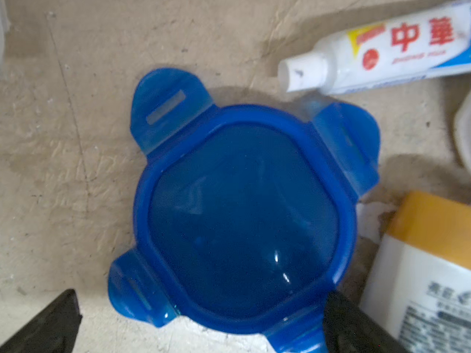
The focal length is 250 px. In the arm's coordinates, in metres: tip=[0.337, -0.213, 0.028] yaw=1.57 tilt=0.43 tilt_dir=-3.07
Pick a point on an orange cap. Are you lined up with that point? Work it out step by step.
Orange cap: pixel (446, 253)
Where the gripper would land: (201, 295)
Gap right in the image ≈ 0.082 m
Gap up in the image ≈ 0.024 m
Image right, in the arm's axes = (cos(yaw), sin(yaw)) = (cos(1.57), sin(1.57)) = (0.001, 1.000)
Image up, in the arm's axes = (-sin(yaw), cos(yaw)) = (-1.000, 0.001)
Move = gap right * image right + gap up * image up = 0.082 * (0.001, 1.000) + 0.024 * (-1.000, 0.001) = (-0.024, 0.082) m
Target = tip + move = (0.337, -0.213) + (-0.024, 0.082) = (0.313, -0.131) m
Distance to move = sqrt((-0.024)^2 + 0.082^2) = 0.085 m
Lined up (within 0.02 m)? 0.085 >= 0.02, so no
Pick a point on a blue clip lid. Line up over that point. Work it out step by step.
Blue clip lid: pixel (243, 222)
Where the gripper would land: (201, 295)
Gap right in the image ≈ 0.016 m
Gap up in the image ≈ 0.029 m
Image right, in the arm's axes = (cos(yaw), sin(yaw)) = (cos(1.57), sin(1.57)) = (0.001, 1.000)
Image up, in the arm's axes = (-sin(yaw), cos(yaw)) = (-1.000, 0.001)
Move = gap right * image right + gap up * image up = 0.016 * (0.001, 1.000) + 0.029 * (-1.000, 0.001) = (-0.029, 0.016) m
Target = tip + move = (0.337, -0.213) + (-0.029, 0.016) = (0.308, -0.197) m
Distance to move = sqrt((-0.029)^2 + 0.016^2) = 0.033 m
Lined up before moving (within 0.02 m)? 0.033 >= 0.02, so no
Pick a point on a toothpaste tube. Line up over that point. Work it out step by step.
Toothpaste tube: pixel (425, 47)
Where the gripper would land: (201, 295)
Gap right in the image ≈ 0.076 m
Gap up in the image ≈ 0.089 m
Image right, in the arm's axes = (cos(yaw), sin(yaw)) = (cos(1.57), sin(1.57)) = (0.001, 1.000)
Image up, in the arm's axes = (-sin(yaw), cos(yaw)) = (-1.000, 0.001)
Move = gap right * image right + gap up * image up = 0.076 * (0.001, 1.000) + 0.089 * (-1.000, 0.001) = (-0.089, 0.076) m
Target = tip + move = (0.337, -0.213) + (-0.089, 0.076) = (0.248, -0.137) m
Distance to move = sqrt((-0.089)^2 + 0.076^2) = 0.117 m
Lined up before moving (within 0.02 m)? 0.117 >= 0.02, so no
